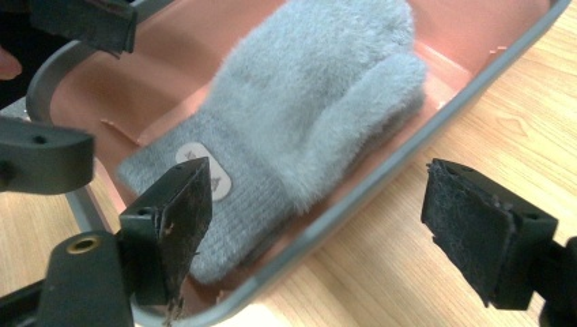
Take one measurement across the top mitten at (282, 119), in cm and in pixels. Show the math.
Physical size ≈ 9.7 cm
Endpoints: (227, 59), (338, 181)
Apparent size = √((338 − 227)² + (181 − 59)²) = 165 px
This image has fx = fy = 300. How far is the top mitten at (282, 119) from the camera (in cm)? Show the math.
Depth = focal length × physical size ÷ apparent size = 300 × 9.7 ÷ 165 = 17.6 cm
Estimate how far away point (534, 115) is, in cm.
21.3
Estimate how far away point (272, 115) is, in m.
0.161
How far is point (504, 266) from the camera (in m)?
0.065
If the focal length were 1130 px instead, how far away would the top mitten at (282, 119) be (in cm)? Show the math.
Depth = focal length × physical size ÷ apparent size = 1130 × 9.7 ÷ 165 = 66.4 cm
